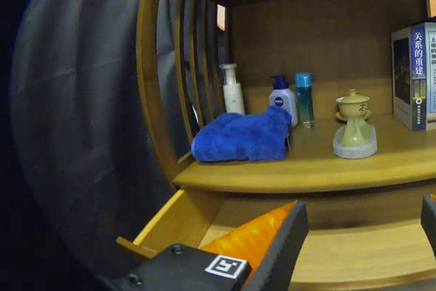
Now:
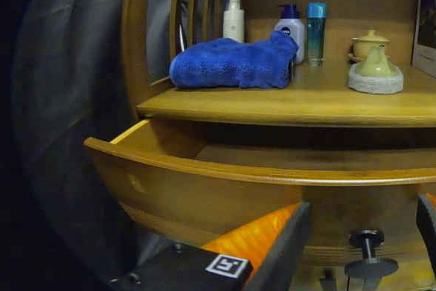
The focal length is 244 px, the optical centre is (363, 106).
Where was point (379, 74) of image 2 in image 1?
[355, 143]
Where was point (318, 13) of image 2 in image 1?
[305, 83]
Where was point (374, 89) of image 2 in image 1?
[353, 156]
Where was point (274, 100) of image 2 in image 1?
[278, 172]
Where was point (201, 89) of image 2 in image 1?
[219, 162]
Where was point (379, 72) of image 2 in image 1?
[355, 142]
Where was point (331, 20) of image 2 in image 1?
[317, 84]
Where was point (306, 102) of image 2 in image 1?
[302, 172]
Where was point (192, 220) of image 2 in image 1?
hidden
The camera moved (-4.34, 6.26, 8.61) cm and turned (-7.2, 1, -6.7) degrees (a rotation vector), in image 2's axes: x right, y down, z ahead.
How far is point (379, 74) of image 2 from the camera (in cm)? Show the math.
Match in image 1: (355, 143)
Lens distortion: too large to triangulate
Estimated depth ≈ 30.5 cm
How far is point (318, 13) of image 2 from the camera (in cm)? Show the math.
Match in image 1: (305, 83)
Lens distortion: too large to triangulate
Estimated depth ≈ 44.4 cm
